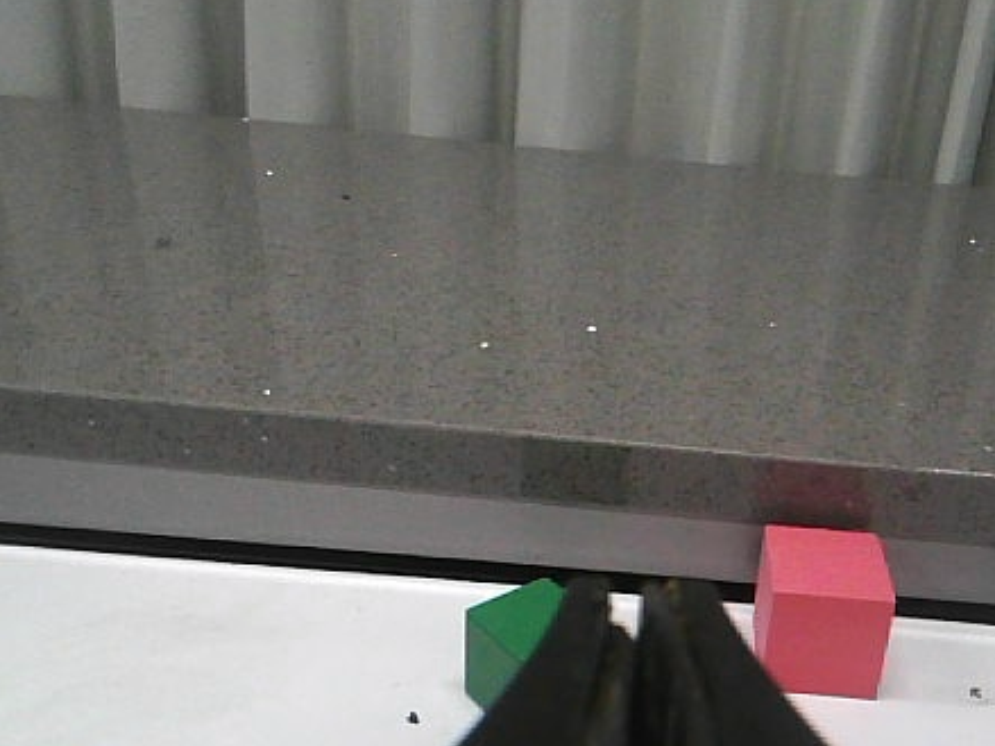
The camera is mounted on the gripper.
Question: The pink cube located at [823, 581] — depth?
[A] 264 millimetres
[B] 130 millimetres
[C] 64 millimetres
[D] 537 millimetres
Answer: [D]

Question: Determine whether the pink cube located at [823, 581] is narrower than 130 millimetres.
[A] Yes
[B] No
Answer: [A]

